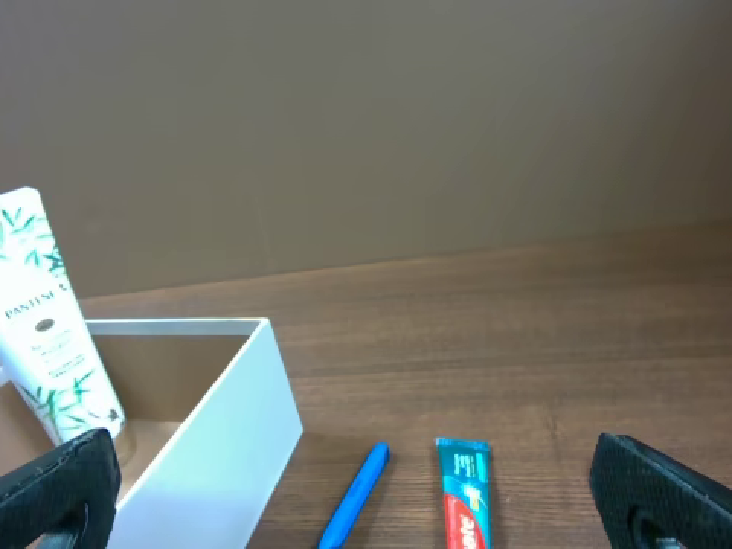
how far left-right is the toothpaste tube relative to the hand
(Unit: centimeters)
right by 6.2cm
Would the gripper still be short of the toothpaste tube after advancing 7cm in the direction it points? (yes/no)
yes
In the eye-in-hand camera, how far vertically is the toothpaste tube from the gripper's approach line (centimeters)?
down by 16.7cm
